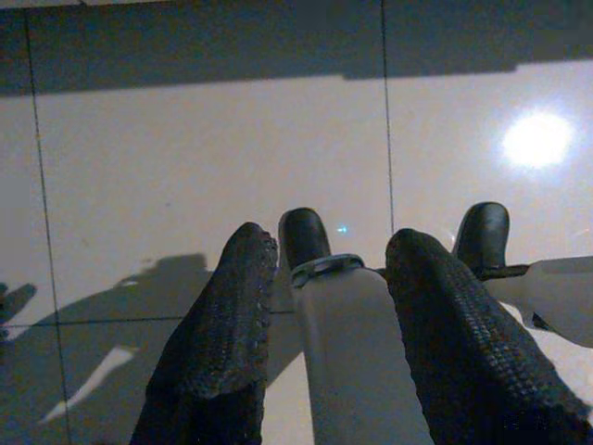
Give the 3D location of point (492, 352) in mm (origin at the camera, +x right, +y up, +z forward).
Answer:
(31, -21, 60)

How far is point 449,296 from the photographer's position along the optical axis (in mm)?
70

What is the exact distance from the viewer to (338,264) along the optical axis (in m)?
0.284

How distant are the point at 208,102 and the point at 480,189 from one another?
455 millimetres

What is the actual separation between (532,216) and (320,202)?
34.6 centimetres

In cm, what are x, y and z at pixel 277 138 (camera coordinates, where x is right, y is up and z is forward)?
(-3.7, 13.3, 59.0)

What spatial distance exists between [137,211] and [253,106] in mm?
255

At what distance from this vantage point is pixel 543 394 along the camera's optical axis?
0.179 ft

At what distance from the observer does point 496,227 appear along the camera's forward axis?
0.587 m

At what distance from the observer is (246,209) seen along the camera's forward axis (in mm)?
606

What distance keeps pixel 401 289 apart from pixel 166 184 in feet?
1.877

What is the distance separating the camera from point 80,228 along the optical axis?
0.610 m

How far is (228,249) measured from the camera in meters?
0.088

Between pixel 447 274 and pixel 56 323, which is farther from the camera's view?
pixel 56 323

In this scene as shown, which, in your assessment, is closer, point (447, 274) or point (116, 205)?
point (447, 274)

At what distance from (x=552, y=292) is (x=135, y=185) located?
0.587 meters

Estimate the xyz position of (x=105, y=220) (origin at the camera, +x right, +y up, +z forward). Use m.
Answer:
(-0.322, 0.004, 0.609)

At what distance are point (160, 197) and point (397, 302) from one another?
0.572m

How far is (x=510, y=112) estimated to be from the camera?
0.581m

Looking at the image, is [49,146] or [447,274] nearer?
[447,274]

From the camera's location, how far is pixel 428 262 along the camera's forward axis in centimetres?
8.1
